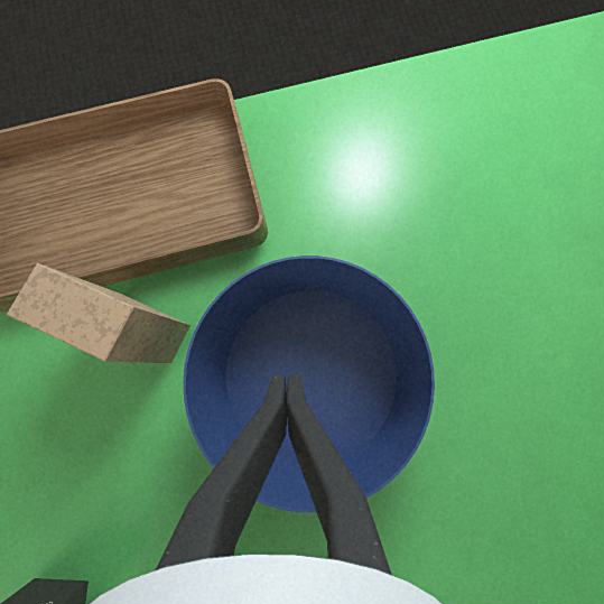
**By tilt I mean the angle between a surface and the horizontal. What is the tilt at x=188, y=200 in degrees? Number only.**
0

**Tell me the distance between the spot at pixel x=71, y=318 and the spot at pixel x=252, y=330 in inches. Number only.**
5.1

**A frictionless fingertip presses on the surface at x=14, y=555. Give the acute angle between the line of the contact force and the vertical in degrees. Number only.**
0

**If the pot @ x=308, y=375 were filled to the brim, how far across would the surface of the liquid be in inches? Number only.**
6.1

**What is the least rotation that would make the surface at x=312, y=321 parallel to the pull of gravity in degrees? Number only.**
90

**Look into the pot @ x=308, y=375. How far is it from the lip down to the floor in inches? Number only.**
2.8

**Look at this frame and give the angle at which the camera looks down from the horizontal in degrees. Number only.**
79

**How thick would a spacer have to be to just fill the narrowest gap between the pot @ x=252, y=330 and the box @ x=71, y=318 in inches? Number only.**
1.4

